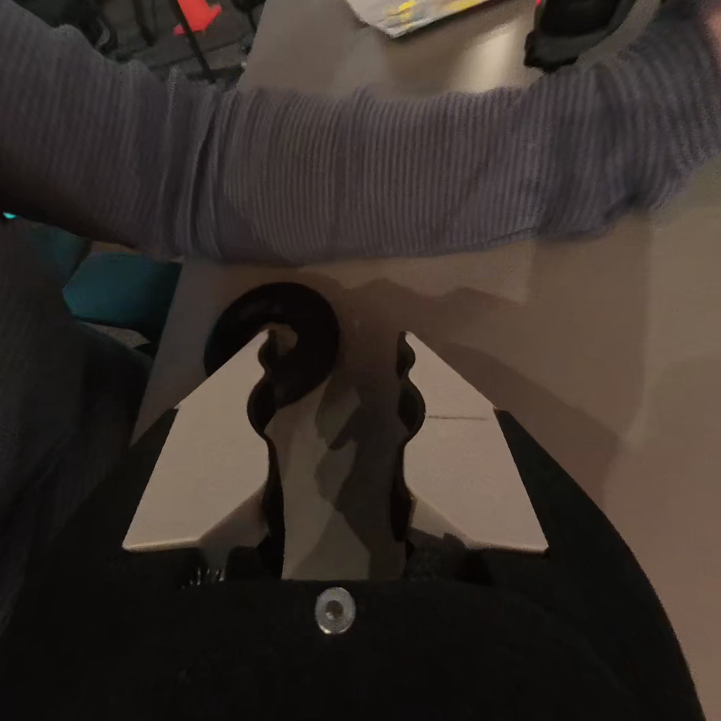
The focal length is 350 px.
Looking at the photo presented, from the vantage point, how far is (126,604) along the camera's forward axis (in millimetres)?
51

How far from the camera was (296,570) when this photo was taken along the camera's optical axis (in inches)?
5.66

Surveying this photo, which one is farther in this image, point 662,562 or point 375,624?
point 662,562

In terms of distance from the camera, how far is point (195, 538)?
6.1 cm

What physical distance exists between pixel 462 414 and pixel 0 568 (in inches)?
7.70

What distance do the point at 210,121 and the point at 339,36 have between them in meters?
0.305

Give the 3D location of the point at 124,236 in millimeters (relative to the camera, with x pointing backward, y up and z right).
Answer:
(-199, 73, -141)

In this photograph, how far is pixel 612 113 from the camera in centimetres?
15.6

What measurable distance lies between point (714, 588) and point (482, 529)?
0.367 feet

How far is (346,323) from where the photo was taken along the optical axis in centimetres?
19.7

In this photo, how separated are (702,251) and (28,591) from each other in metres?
0.257

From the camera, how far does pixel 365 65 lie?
337 mm

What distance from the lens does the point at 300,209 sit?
0.625 feet

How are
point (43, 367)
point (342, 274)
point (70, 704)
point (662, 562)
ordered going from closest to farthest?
point (70, 704)
point (662, 562)
point (43, 367)
point (342, 274)

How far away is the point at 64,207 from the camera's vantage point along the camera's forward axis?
7.14 inches

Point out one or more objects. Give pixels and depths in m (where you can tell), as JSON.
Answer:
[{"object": "black ring", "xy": [309, 332]}, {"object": "grey-sleeved forearm", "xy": [373, 173], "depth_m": 0.180}]

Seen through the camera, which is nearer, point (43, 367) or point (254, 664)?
point (254, 664)

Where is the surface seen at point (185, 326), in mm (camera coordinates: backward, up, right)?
(-219, 22, -114)
